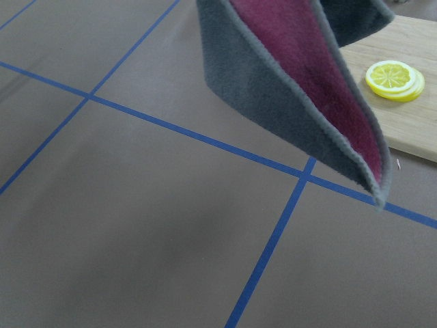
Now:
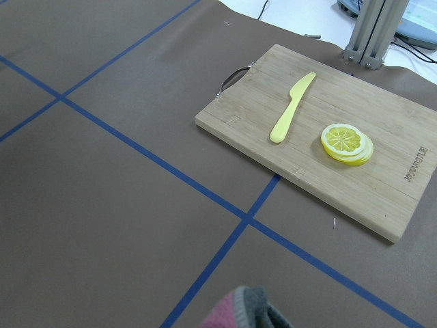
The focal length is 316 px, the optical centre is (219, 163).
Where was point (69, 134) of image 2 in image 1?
[106, 129]
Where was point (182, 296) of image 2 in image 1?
[256, 262]
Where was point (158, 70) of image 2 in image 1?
[178, 50]
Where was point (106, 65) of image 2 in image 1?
[125, 56]
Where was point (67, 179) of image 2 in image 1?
[114, 172]
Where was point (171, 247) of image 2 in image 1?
[233, 218]
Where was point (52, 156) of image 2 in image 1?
[94, 153]
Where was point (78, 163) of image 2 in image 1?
[121, 155]
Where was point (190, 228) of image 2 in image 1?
[248, 196]
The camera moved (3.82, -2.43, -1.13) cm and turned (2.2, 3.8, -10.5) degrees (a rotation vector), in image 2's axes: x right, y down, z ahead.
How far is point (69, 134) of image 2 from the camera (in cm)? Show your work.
Match in image 1: (106, 129)
Lens distortion: small
With the camera's turn undone = (106, 129) rotated by (-2.2, -3.8, 10.5) degrees = (90, 118)
Shift in x = 90 − 69 = 21 px
Pixels from centre = 90 − 219 = -129 px
Depth = (focal length × move right − pixels from centre × move ahead) / shift = (316 × 3.82 − (-129) × (-1.13)) / 21 = (1207.12 − 145.77) / 21 = 1061.35 / 21 = 50.5 cm
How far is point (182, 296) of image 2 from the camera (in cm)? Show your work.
Match in image 1: (256, 262)
Lens distortion: small
With the camera's turn undone = (256, 262) rotated by (-2.2, -3.8, 10.5) degrees = (215, 278)
Shift in x = 215 − 182 = 33 px
Pixels from centre = 215 − 219 = -4 px
Depth = (focal length × move right − pixels from centre × move ahead) / shift = (316 × 3.82 − (-4) × (-1.13)) / 33 = (1207.12 − 4.52) / 33 = 1202.6 / 33 = 36.4 cm
